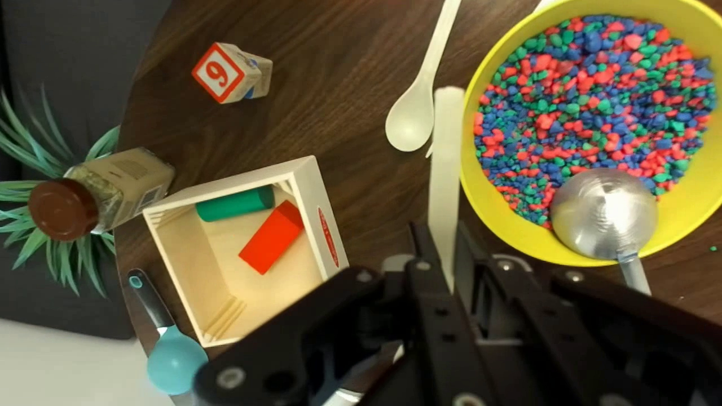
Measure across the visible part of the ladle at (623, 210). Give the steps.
Actual span ≈ 5.9 cm
Edges: (593, 258), (641, 182)
Apparent span = √((641 - 593)² + (258 - 182)²) = 90 px
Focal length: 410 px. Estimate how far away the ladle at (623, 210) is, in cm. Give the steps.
Depth = focal length × actual span / apparent span = 410 × 5.9 / 90 = 26.9 cm
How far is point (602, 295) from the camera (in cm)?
11.1
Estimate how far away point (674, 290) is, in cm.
35.0
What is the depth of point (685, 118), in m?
0.27
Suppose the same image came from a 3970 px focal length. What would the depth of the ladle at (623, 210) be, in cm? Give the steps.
Depth = focal length × actual span / apparent span = 3970 × 5.9 / 90 = 260.3 cm
